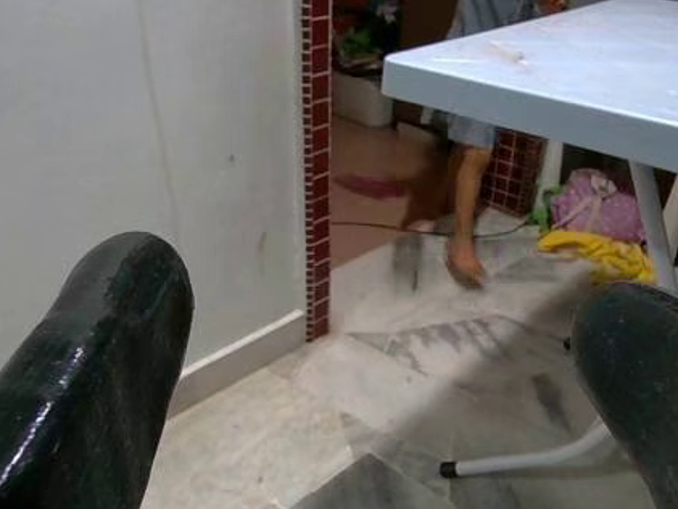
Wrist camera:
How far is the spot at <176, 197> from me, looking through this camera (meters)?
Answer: 1.074 meters.
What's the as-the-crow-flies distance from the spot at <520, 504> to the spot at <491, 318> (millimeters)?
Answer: 527 millimeters.
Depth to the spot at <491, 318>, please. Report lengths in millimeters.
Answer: 1504 millimeters.
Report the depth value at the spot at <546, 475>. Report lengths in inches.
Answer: 43.4 inches.
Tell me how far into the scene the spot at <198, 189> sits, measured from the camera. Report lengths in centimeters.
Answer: 110.0 centimeters.
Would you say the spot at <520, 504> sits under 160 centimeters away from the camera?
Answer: Yes.
